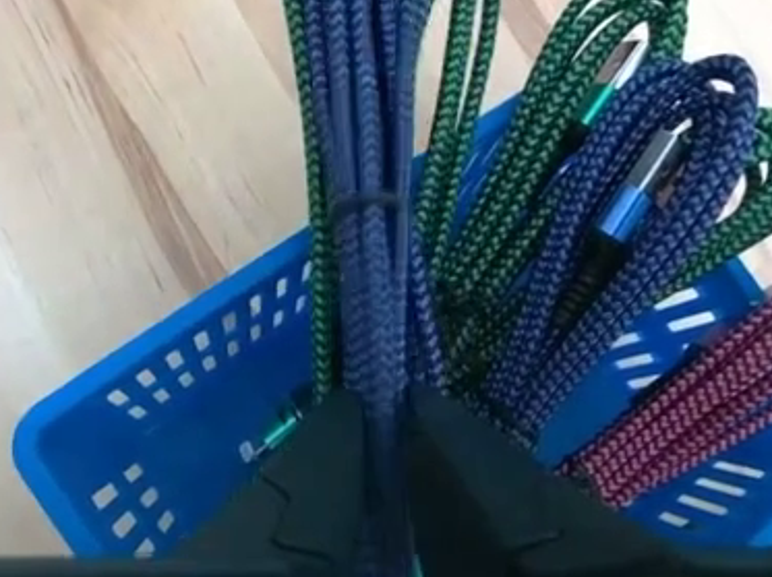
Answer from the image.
<question>What's the left-right, up-down, front-back correction to get the jaws on the blue basket at pixel [143, 451]?
A: 5.6 centimeters to the left / 4.0 centimeters up / 5.0 centimeters forward
B: 5.6 centimeters to the right / 4.0 centimeters down / 5.0 centimeters forward
C: 5.6 centimeters to the left / 4.0 centimeters down / 5.0 centimeters forward
D: 5.6 centimeters to the right / 4.0 centimeters up / 5.0 centimeters forward</question>
<answer>C: 5.6 centimeters to the left / 4.0 centimeters down / 5.0 centimeters forward</answer>
